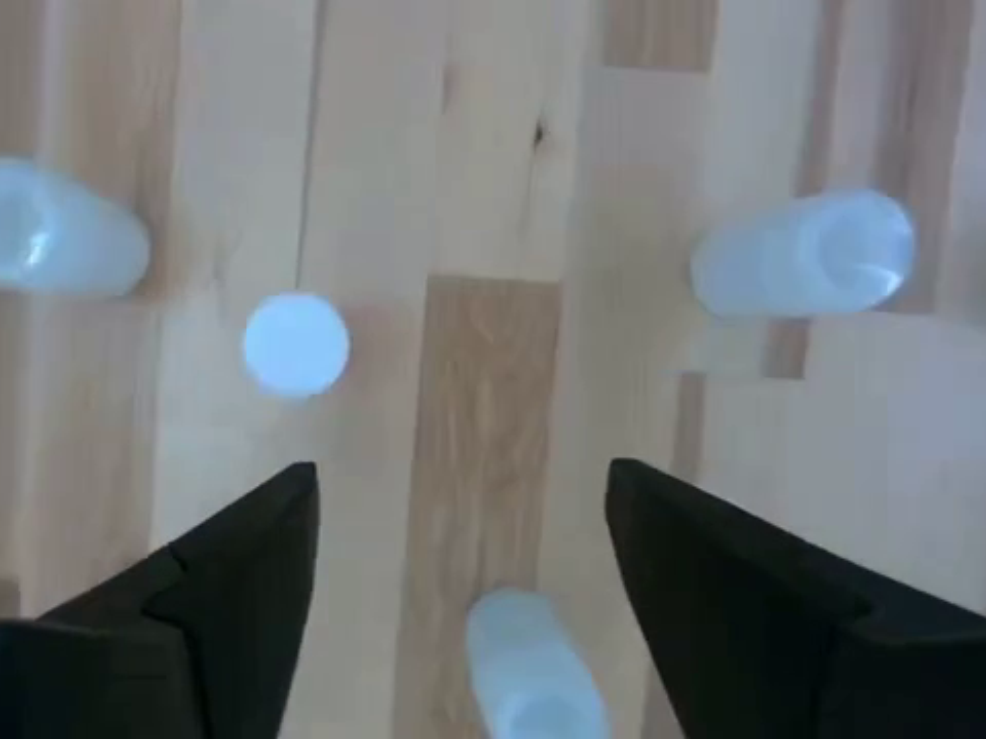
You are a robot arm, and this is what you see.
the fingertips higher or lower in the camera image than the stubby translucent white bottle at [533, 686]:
higher
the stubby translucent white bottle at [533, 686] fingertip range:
9.2 centimetres
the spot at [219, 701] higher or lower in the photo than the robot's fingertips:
lower
